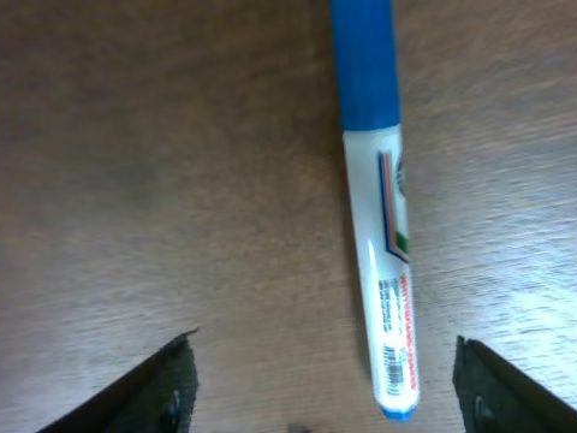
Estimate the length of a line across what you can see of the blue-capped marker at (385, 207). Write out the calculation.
Real size ≈ 1.5 cm
Edge pixels: (352, 211), (407, 206)
Size in pixels = √((407 - 352)² + (211 - 206)²) = 55 px
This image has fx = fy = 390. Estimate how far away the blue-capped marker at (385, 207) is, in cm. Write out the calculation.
Distance = focal length × real size / size in pixels = 390 × 1.5 / 55 = 10.6 cm
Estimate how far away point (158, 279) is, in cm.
13.7
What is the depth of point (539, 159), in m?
0.113
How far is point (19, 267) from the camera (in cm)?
13.9
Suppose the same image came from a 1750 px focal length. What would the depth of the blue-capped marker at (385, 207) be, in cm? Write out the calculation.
Distance = focal length × real size / size in pixels = 1750 × 1.5 / 55 = 47.7 cm
